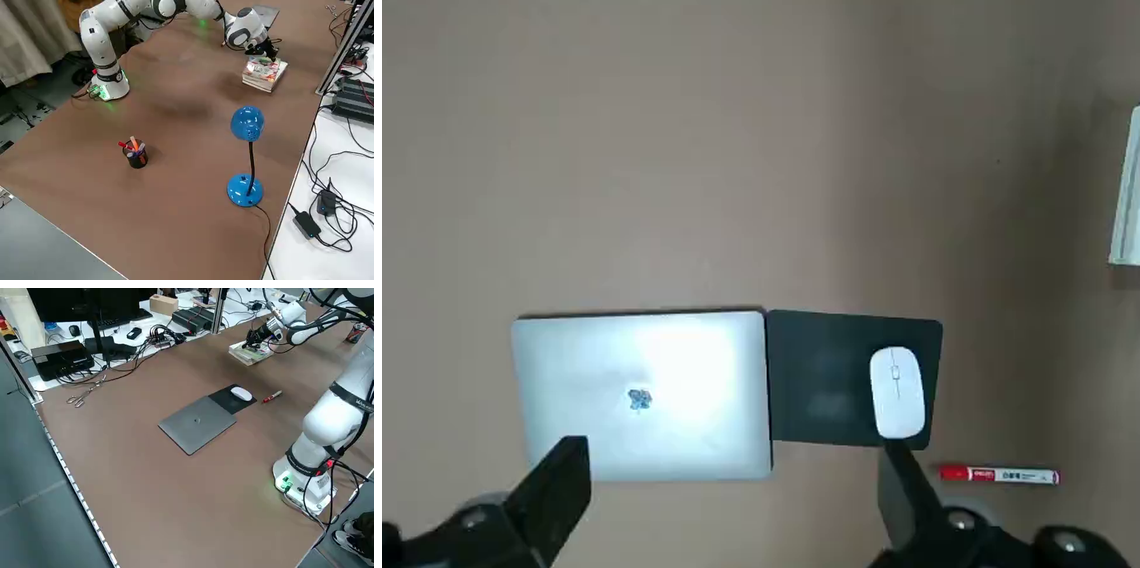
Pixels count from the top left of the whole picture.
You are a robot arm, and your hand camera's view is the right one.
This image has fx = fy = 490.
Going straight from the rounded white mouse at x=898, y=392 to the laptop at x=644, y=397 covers 30.0 cm.
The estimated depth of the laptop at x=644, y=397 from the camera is 59.4 cm.
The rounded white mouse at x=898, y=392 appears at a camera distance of 56.3 cm.
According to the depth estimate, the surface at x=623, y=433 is 60.2 cm from the camera.
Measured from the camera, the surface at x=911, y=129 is 54.5 cm away.
